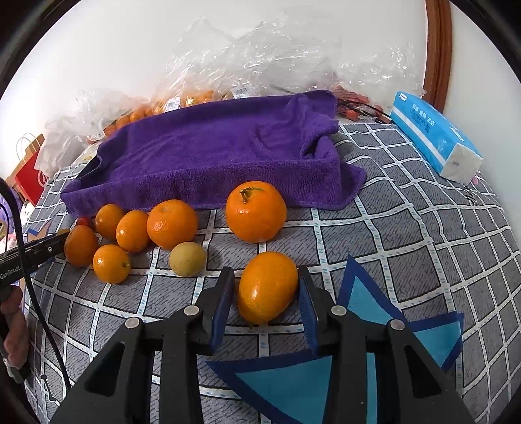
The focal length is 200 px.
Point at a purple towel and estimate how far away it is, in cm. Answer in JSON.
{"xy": [194, 153], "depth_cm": 22.8}
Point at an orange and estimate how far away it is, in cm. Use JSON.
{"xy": [256, 208], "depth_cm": 12.3}
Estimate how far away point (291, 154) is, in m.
0.204
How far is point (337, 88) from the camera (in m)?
0.303
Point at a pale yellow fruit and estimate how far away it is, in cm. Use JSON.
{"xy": [187, 259], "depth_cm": 12.0}
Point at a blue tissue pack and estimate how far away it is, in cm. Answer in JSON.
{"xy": [409, 108], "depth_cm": 20.1}
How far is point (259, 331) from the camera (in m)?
0.101
